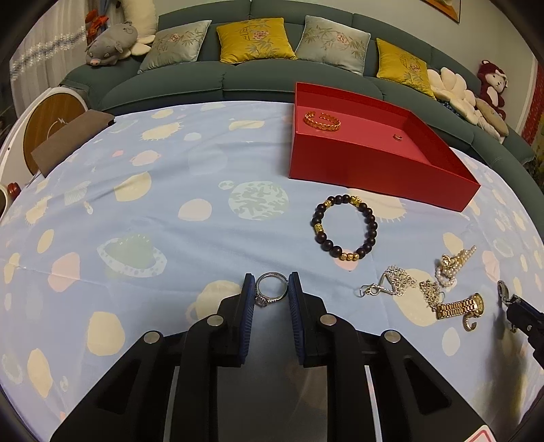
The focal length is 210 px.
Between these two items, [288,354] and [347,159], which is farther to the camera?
[347,159]

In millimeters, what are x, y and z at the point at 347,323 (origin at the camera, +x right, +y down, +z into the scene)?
(29, 38, 74)

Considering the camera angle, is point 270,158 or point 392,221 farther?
point 270,158

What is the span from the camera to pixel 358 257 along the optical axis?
145mm

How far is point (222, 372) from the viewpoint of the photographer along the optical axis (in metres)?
0.095

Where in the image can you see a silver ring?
(269, 290)

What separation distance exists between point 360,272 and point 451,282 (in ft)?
0.316

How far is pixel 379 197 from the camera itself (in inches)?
7.64

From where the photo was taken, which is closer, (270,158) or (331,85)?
(270,158)

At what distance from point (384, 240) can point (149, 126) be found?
14.74 inches

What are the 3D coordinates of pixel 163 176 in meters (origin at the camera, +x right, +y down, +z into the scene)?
(-0.116, -0.054, 0.195)

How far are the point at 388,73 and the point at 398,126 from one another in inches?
39.18

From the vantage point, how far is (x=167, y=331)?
10.5 centimetres

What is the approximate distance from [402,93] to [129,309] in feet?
3.978

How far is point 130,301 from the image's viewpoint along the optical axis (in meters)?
0.113

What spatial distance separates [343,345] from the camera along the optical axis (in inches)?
2.48

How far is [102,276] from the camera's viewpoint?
120 millimetres

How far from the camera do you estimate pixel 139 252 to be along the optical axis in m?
0.138
